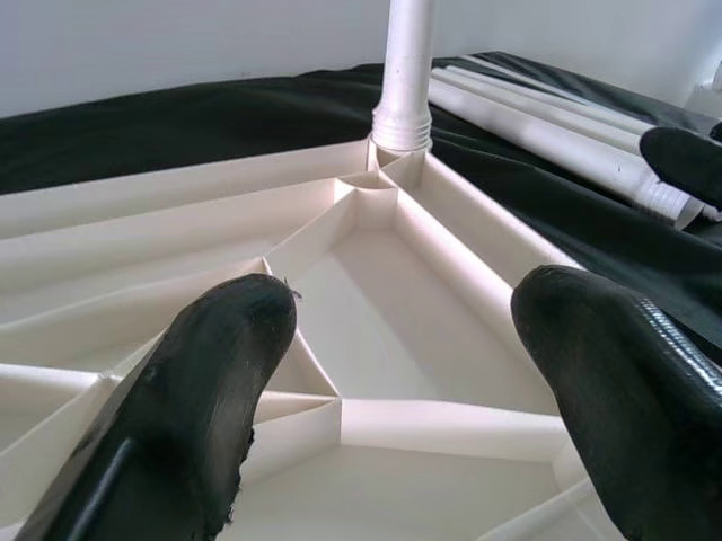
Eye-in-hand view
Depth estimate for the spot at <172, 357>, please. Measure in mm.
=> 63 millimetres
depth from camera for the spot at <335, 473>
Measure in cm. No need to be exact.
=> 20 centimetres
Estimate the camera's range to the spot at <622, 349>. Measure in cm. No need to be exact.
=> 7 centimetres
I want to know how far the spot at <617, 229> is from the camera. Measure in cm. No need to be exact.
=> 37 centimetres
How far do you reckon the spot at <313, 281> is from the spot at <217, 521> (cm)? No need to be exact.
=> 24 centimetres
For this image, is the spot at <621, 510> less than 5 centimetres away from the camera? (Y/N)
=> N
